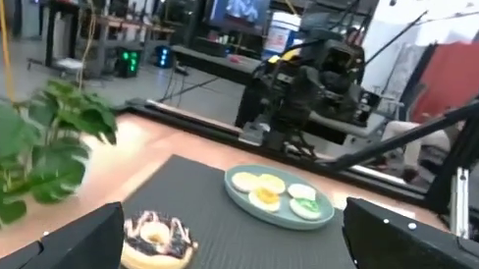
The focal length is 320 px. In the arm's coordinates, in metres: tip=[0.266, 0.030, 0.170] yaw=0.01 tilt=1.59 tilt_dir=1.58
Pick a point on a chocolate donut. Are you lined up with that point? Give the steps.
Chocolate donut: pixel (157, 242)
Where the gripper would land if lowered straight down: below the image
Offset right in the image ≈ -0.018 m
Offset up in the image ≈ 0.178 m
Image right, in the arm's axes = (cos(yaw), sin(yaw)) = (cos(0.01), sin(0.01)) = (1.000, 0.010)
Image up, in the arm's axes = (-sin(yaw), cos(yaw)) = (-0.010, 1.000)
Move = offset right * image right + offset up * image up = -0.018 * (1.000, 0.010) + 0.178 * (-0.010, 1.000) = (-0.020, 0.178) m
Goal = tip + move = (0.266, 0.030) + (-0.020, 0.178) = (0.246, 0.208) m
Length of the move = sqrt((-0.020)^2 + 0.178^2) = 0.179 m
Lined up (within 0.02 m)? 0.179 >= 0.02, so no
